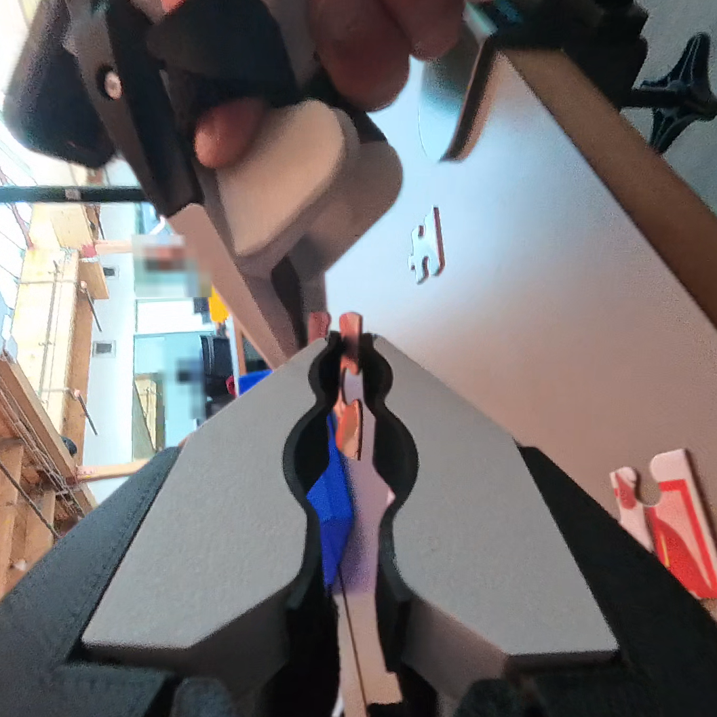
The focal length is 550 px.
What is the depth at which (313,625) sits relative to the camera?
7.6cm

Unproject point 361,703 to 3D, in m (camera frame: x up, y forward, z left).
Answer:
(-0.395, 0.596, -0.004)

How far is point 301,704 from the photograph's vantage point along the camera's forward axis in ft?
1.355

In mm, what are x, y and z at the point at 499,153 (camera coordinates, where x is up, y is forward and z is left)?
(87, 245, -61)

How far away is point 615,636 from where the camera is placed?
0.063m

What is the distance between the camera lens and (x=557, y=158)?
20.5cm

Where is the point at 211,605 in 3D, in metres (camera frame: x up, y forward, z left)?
(-0.031, 0.066, 0.018)

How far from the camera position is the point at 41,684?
57mm

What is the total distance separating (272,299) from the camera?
0.547ft

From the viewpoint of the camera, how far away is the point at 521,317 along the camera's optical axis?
0.232 metres

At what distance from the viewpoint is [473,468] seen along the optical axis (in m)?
0.089

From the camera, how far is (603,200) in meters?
0.183
